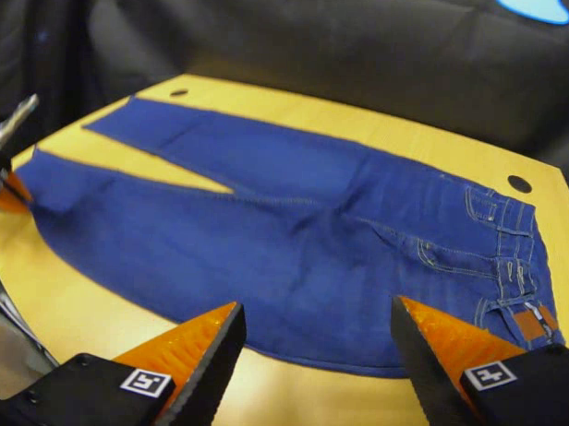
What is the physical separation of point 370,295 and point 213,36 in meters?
0.791

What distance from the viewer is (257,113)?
2.037ft

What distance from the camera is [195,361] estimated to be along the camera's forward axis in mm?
94

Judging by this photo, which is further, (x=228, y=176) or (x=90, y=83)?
(x=90, y=83)

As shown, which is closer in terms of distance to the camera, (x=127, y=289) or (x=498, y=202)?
(x=127, y=289)

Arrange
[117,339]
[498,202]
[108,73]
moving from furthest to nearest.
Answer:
[108,73] → [498,202] → [117,339]

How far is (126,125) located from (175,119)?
0.117m

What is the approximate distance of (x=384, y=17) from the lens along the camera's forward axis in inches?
18.47

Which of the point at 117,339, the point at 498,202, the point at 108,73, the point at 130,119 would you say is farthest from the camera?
the point at 108,73

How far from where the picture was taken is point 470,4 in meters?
0.362

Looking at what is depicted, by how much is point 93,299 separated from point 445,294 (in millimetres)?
379

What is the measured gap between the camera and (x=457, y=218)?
358 millimetres

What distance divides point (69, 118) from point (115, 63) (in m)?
0.451

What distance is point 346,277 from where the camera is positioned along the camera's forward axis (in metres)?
0.302

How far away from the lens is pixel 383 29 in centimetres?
49.2

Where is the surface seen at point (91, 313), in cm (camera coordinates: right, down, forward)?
(-21.0, 13.0, 25.2)

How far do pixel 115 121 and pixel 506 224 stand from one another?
799mm

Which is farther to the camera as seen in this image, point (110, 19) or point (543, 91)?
point (110, 19)

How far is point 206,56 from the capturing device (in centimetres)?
71.3

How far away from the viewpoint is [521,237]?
12.44 inches

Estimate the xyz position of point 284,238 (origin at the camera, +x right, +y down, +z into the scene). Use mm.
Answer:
(-1, 34, 343)

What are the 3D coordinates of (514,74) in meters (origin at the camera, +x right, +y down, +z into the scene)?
(0.497, -0.332, 0.429)

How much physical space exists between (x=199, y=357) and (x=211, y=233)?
254mm
